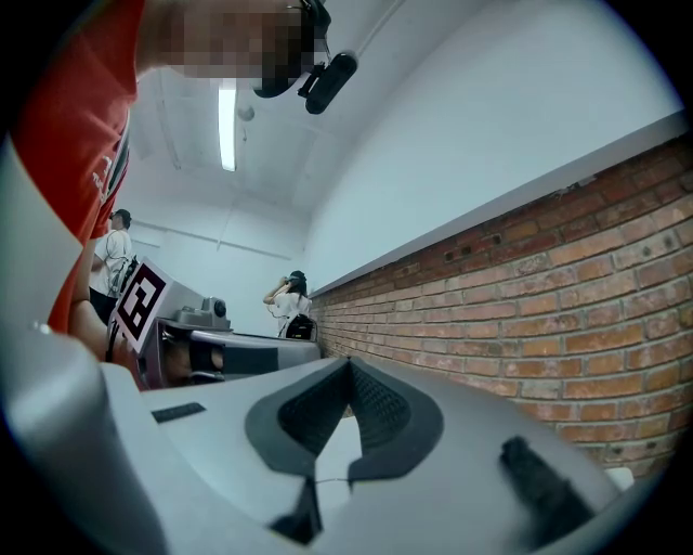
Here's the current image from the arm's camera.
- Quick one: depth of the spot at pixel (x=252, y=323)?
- about 87.7 in
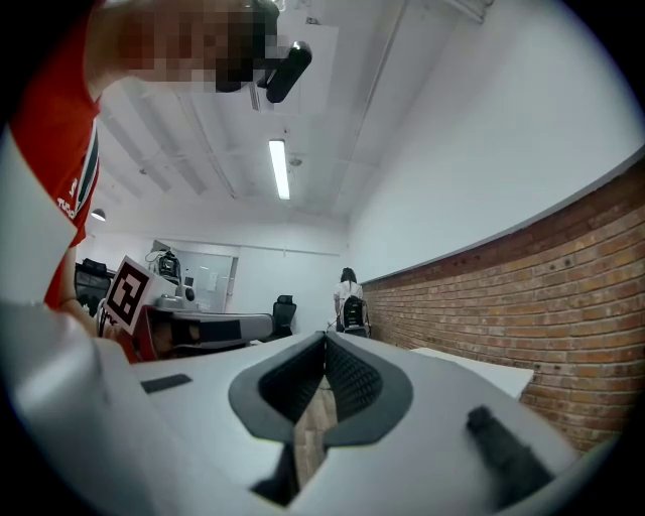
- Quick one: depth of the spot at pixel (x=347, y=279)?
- about 96.1 in
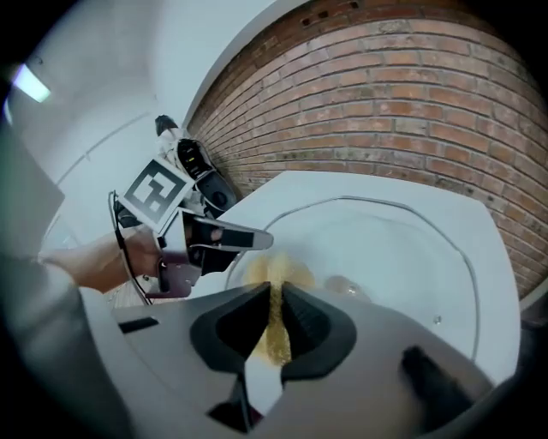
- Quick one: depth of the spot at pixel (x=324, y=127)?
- about 18.9 in
